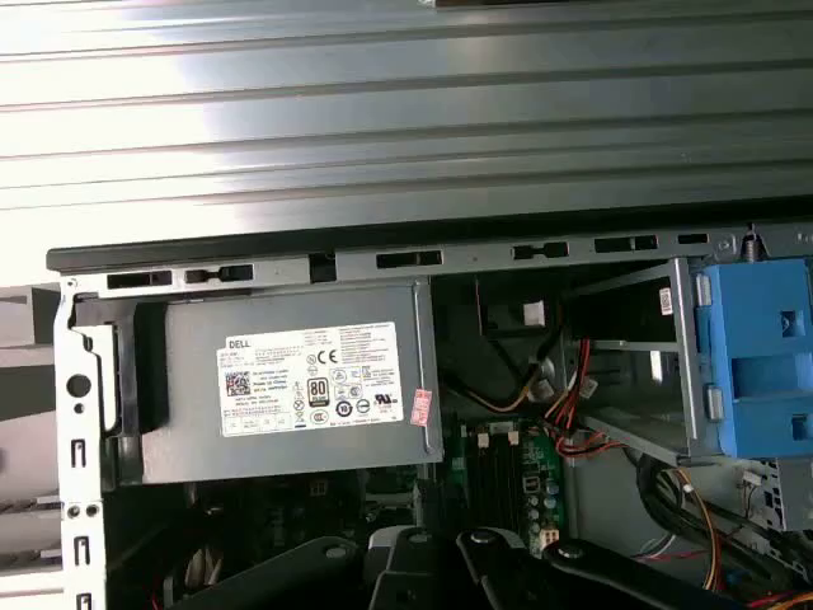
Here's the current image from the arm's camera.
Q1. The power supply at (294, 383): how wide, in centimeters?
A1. It measures about 7.7 cm.

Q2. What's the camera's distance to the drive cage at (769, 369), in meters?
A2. Depth: 0.210 m.

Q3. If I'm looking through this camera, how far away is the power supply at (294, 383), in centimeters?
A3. I'd estimate 21.5 cm.

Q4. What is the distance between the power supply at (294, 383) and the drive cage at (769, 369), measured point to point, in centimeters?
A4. Best guess: 20.2 cm.

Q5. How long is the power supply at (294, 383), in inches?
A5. Estimated 4.5 in.

